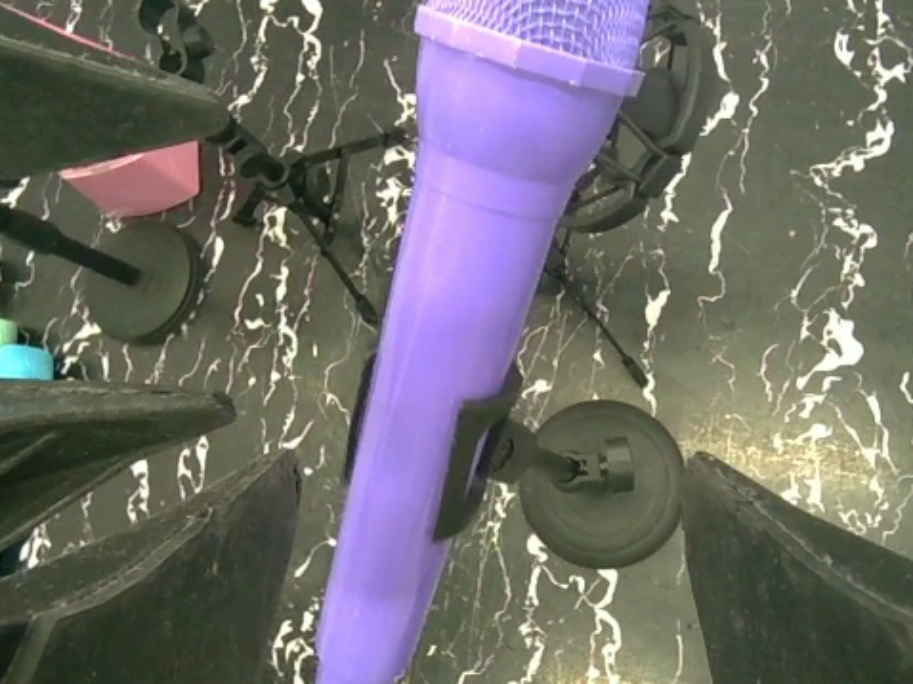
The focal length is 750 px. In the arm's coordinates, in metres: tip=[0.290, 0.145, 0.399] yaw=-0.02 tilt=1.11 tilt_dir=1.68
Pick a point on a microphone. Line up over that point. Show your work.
Microphone: pixel (533, 14)
Spot straight below the gripper: (635, 522)
Error right in the image ≈ 0.016 m, ignoring height (the point only appears left of the landing spot because of the viewpoint)
Error up in the image ≈ 0.081 m
Image right, in the arm's axes = (cos(yaw), sin(yaw)) = (cos(-0.02), sin(-0.02)) = (1.000, -0.020)
Image up, in the arm's axes = (-sin(yaw), cos(yaw)) = (0.020, 1.000)
Move = error right · image right + error up · image up = 0.016 · (1.000, -0.020) + 0.081 · (0.020, 1.000) = (0.018, 0.081) m
New position = tip + move = (0.290, 0.145) + (0.018, 0.081) = (0.308, 0.226) m
Distance to move = √(0.018² + 0.081²) = 0.083 m
Already lined up (within 0.02 m)? 0.083 ≥ 0.02, so no
